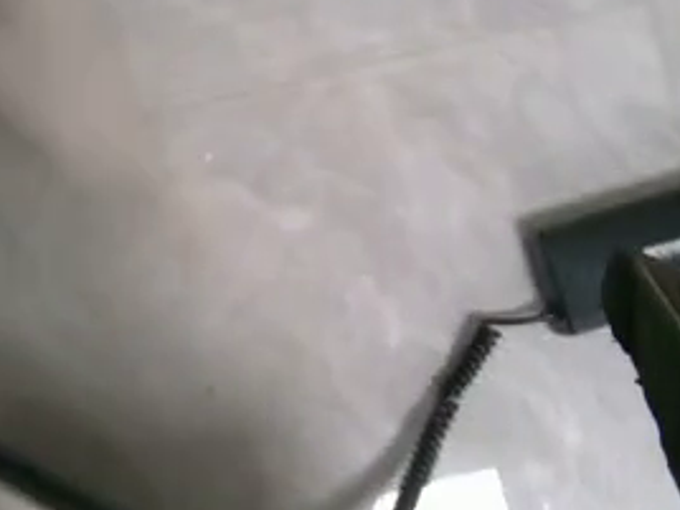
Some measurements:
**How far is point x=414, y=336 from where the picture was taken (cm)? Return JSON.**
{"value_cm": 74.1}

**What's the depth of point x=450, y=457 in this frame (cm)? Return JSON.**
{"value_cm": 74.0}

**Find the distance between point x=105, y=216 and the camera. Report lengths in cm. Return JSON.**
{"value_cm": 73.1}

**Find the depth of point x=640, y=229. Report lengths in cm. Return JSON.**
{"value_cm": 70.8}

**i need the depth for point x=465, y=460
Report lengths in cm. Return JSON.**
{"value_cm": 74.1}

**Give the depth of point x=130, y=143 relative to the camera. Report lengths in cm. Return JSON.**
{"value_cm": 74.3}

